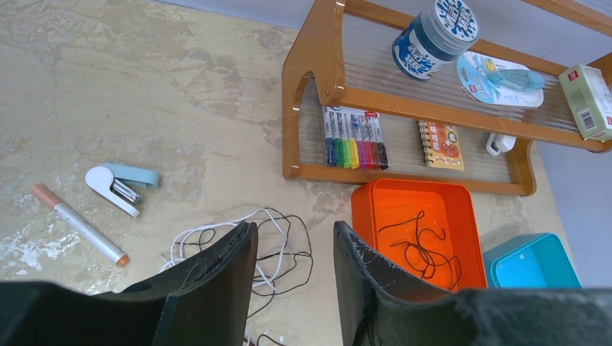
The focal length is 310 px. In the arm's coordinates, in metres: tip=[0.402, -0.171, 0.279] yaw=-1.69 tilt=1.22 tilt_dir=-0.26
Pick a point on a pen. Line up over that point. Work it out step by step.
Pen: pixel (52, 201)
Where the gripper would land: (222, 266)
Error right in the picture ≈ -0.184 m
Error up in the picture ≈ 0.059 m
Picture right, in the arm's axes = (cos(yaw), sin(yaw)) = (cos(-1.69), sin(-1.69)) = (-0.119, -0.993)
Picture up, in the arm's axes = (-sin(yaw), cos(yaw)) = (0.993, -0.119)
Move = error right × picture right + error up × picture up = -0.184 × (-0.119, -0.993) + 0.059 × (0.993, -0.119) = (0.080, 0.176) m
Target = tip + move = (0.402, -0.171) + (0.080, 0.176) = (0.482, 0.005) m
Length of the move = √(0.080² + 0.176²) = 0.193 m
Lined up before moving (within 0.02 m)? 0.193 ≥ 0.02, so no
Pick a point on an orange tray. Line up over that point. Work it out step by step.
Orange tray: pixel (396, 203)
Where the gripper would land: (222, 266)
Error right in the picture ≈ 0.260 m
Error up in the picture ≈ 0.107 m
Picture right, in the arm's axes = (cos(yaw), sin(yaw)) = (cos(-1.69), sin(-1.69)) = (-0.119, -0.993)
Picture up, in the arm's axes = (-sin(yaw), cos(yaw)) = (0.993, -0.119)
Move = error right × picture right + error up × picture up = 0.260 × (-0.119, -0.993) + 0.107 × (0.993, -0.119) = (0.075, -0.271) m
Target = tip + move = (0.402, -0.171) + (0.075, -0.271) = (0.477, -0.442) m
Length of the move = √(0.075² + (-0.271)²) = 0.281 m
Lined up before moving (within 0.02 m)? 0.281 ≥ 0.02, so no
